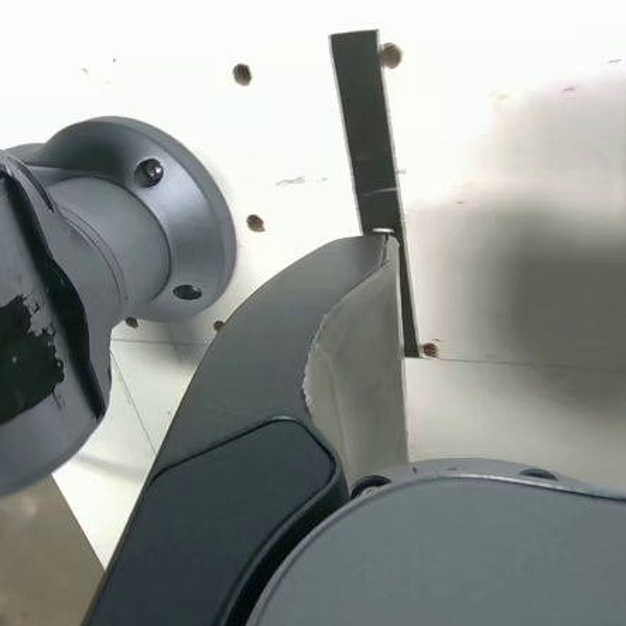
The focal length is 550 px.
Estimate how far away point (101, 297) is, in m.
0.21
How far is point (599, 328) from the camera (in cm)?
24.3
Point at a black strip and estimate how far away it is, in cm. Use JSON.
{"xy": [356, 58], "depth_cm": 21.3}
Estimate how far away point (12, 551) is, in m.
2.12
